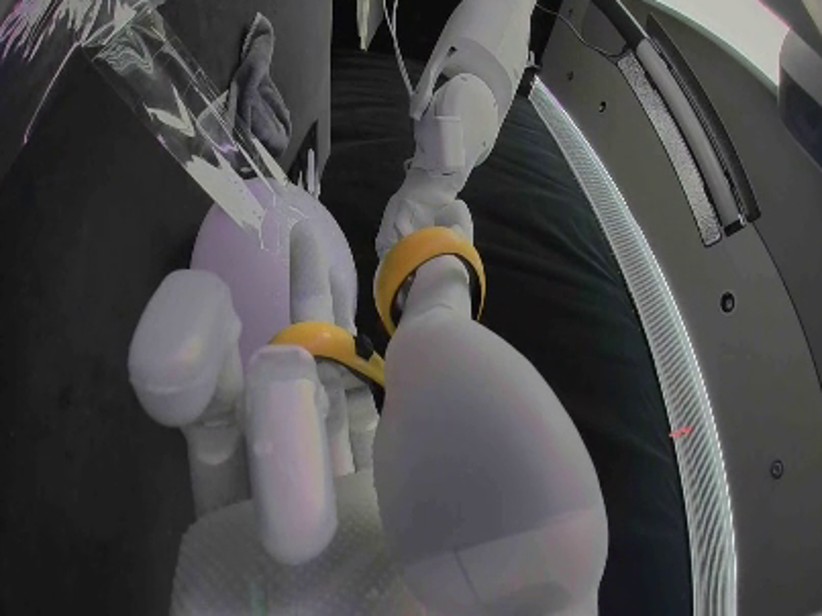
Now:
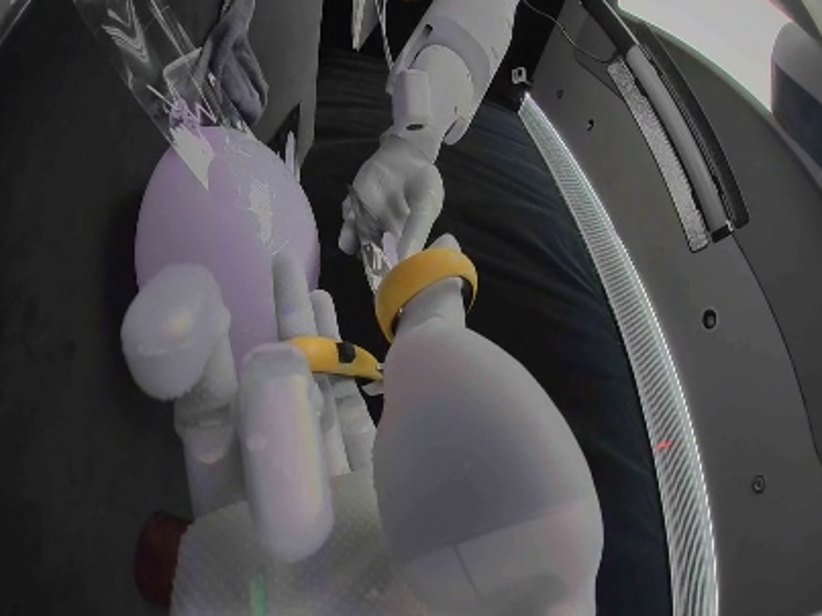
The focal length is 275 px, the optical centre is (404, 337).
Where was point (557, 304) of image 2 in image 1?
[575, 292]
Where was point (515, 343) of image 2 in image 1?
[534, 334]
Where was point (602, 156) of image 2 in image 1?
[615, 138]
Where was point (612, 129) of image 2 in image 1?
[624, 110]
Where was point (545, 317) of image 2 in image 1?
[564, 306]
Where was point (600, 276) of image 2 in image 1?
[617, 260]
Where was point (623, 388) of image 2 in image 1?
[642, 373]
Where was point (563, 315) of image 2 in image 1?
[582, 302]
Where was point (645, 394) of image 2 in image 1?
[664, 378]
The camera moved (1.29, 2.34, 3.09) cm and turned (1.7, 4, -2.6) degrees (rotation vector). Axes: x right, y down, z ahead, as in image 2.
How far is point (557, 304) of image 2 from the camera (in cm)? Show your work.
Same point in image 1: (575, 292)
Lens distortion: too large to triangulate
Estimated depth ≈ 120.2 cm
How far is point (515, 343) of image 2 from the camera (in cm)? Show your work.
Same point in image 1: (534, 334)
Lens distortion: too large to triangulate
Estimated depth ≈ 102.3 cm
